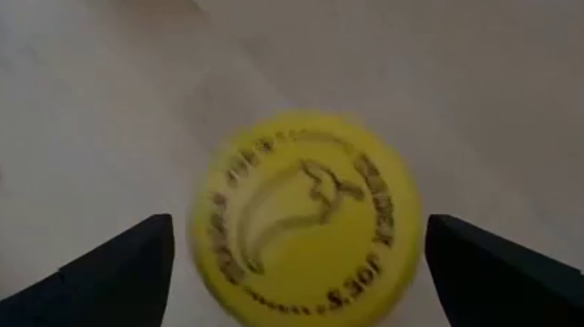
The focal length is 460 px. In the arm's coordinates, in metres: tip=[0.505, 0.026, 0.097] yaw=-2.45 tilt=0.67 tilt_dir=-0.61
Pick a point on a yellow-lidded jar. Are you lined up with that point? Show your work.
Yellow-lidded jar: at (308, 226)
Spot straight below the gripper: (301, 233)
Error right in the picture ≈ 0.003 m
Error up in the picture ≈ -0.001 m
Picture right, in the arm's axes = (cos(yaw), sin(yaw)) = (cos(-2.45), sin(-2.45)) = (-0.770, -0.638)
Picture up, in the arm's axes = (-sin(yaw), cos(yaw)) = (0.638, -0.770)
Move = error right × picture right + error up × picture up = 0.003 × (-0.770, -0.638) + (-0.001) × (0.638, -0.770) = (-0.003, -0.001) m
Goal = tip + move = (0.505, 0.026) + (-0.003, -0.001) = (0.502, 0.025) m
Length of the move = √((-0.003)² + (-0.001)²) = 0.003 m
Lined up (within 0.02 m)? 0.003 < 0.02, so yes
